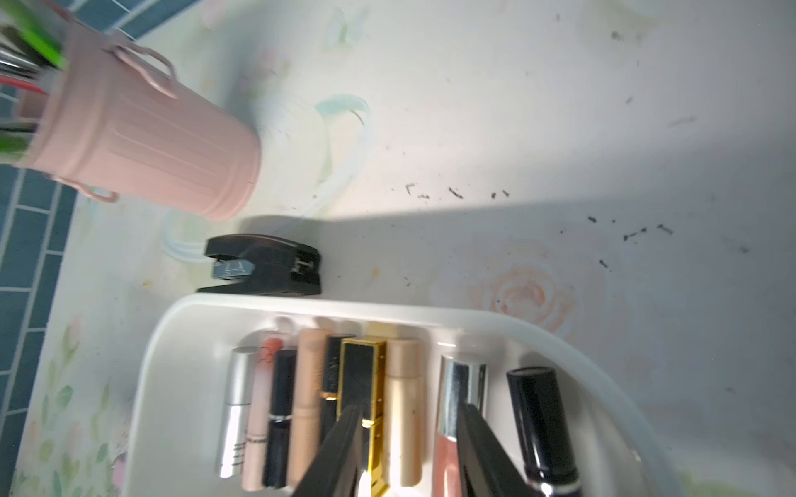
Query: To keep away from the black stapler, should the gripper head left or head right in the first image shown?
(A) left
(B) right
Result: (B) right
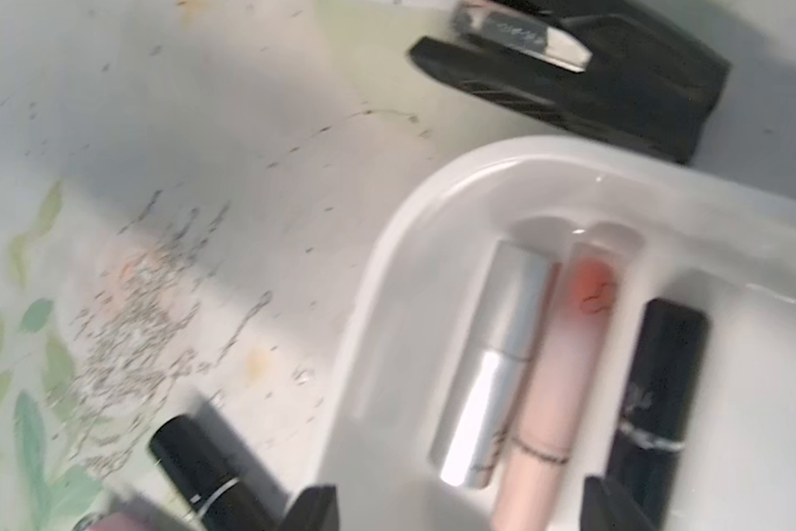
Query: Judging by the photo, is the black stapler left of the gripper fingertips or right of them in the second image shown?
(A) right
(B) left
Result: (A) right
